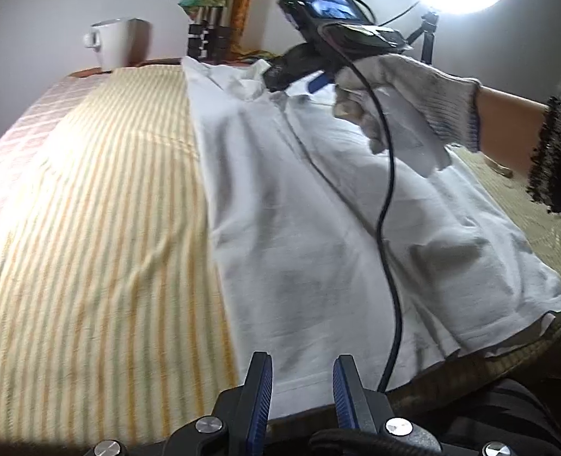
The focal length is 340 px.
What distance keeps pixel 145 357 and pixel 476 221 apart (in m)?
0.310

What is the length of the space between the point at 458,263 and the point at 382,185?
0.350 feet

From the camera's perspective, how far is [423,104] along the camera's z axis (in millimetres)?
258

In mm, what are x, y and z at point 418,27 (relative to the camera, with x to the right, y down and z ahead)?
(289, -450, 593)

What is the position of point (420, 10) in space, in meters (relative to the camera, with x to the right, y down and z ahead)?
(0.286, -0.478, 0.561)

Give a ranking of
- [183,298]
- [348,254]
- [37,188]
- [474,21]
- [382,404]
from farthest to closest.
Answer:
[474,21] → [37,188] → [348,254] → [183,298] → [382,404]

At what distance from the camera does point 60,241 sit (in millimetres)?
210

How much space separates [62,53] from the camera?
507 millimetres

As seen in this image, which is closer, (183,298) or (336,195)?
(183,298)

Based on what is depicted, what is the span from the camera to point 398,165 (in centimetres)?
34.5

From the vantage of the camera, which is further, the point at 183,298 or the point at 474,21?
the point at 474,21

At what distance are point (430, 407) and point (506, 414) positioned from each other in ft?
0.174

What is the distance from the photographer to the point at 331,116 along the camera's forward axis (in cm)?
40.9

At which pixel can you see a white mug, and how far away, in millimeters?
[118,42], 477 millimeters

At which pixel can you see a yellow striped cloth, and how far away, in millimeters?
(102, 223), 229 millimeters

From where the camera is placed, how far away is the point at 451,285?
0.740 ft

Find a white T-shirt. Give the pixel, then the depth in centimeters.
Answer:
(320, 235), 23.7 centimeters

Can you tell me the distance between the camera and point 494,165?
42.8 centimetres

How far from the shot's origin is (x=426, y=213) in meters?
0.288

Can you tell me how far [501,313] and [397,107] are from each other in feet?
0.629
